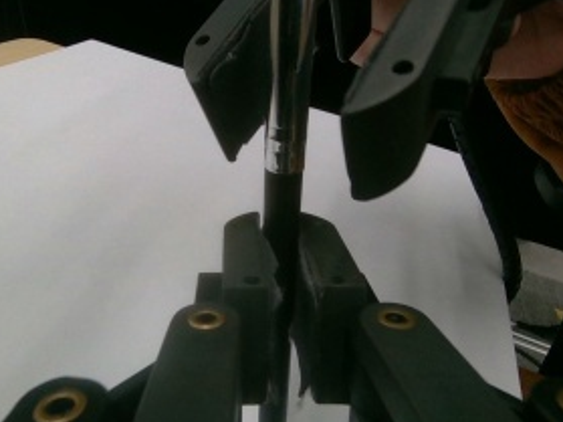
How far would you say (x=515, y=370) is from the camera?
10.16 inches

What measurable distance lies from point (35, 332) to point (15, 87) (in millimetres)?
297

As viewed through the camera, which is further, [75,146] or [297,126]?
[75,146]

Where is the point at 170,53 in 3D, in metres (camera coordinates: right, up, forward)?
(-0.276, 0.389, 1.065)

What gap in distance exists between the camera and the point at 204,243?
281 mm

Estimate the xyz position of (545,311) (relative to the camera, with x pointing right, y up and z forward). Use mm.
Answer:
(660, -255, 1166)

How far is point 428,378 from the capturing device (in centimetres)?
5.7

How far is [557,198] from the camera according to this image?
1.190 ft

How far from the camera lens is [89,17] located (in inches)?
43.75

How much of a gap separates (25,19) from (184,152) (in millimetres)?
1184

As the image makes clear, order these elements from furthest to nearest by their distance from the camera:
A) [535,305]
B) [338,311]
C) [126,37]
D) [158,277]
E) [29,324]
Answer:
1. [535,305]
2. [126,37]
3. [158,277]
4. [29,324]
5. [338,311]

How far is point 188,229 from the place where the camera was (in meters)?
0.288

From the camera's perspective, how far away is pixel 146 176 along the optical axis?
1.067 feet

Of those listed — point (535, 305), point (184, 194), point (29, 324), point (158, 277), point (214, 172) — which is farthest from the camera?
point (535, 305)

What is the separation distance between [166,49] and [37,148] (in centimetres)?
82.7

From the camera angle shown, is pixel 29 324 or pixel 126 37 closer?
pixel 29 324

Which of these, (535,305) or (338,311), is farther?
(535,305)

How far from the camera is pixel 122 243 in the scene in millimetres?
261

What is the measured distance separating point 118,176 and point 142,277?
106 mm

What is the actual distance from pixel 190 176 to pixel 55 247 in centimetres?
12.4

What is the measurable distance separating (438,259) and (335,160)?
13.7cm

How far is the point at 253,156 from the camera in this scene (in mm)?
388

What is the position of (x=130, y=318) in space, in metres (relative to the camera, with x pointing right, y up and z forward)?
(-0.079, -0.055, 0.218)
